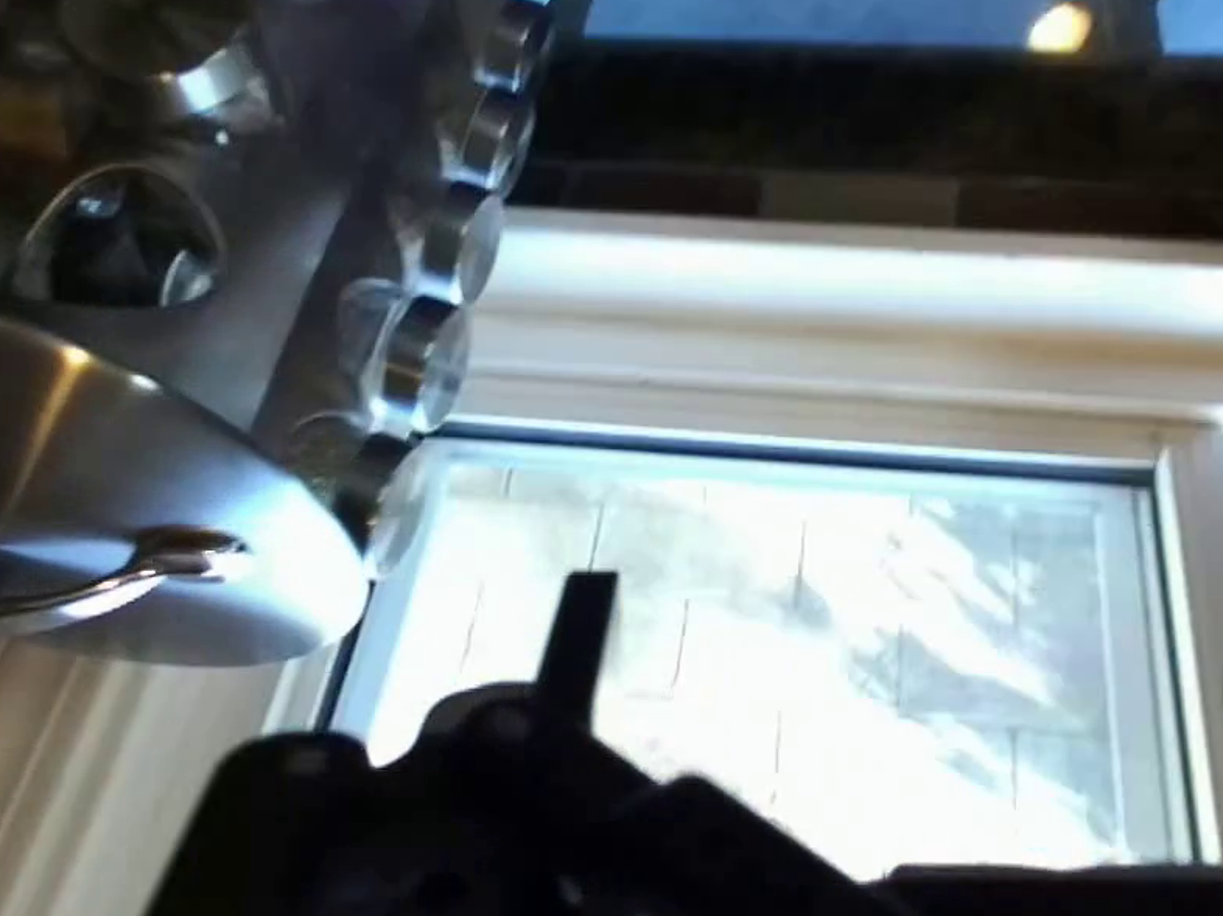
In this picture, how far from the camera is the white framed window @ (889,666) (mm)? 540
